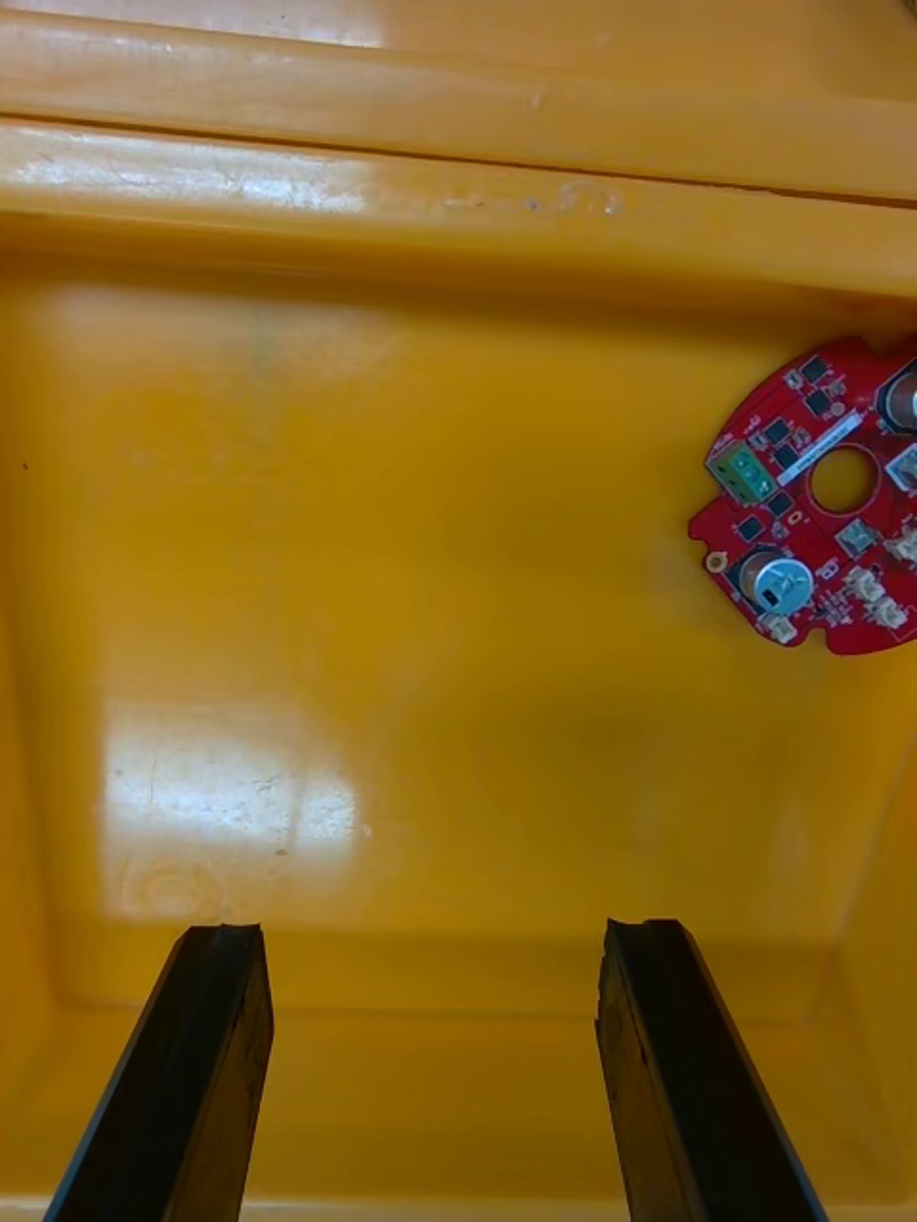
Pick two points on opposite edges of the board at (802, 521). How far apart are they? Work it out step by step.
Real span ≈ 8.2 cm
Edge pixels: (802, 358), (802, 640)
Span in pixels = 640 - 358 = 282 px
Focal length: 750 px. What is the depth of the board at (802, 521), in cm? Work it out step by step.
Distance = focal length * real span / span in pixels = 750 * 8.2 / 282 = 21.8 cm
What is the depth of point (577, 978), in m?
0.290
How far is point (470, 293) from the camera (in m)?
0.200
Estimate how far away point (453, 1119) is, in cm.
26.5
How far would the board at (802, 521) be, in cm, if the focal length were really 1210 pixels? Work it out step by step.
Distance = focal length * real span / span in pixels = 1210 * 8.2 / 282 = 35.2 cm
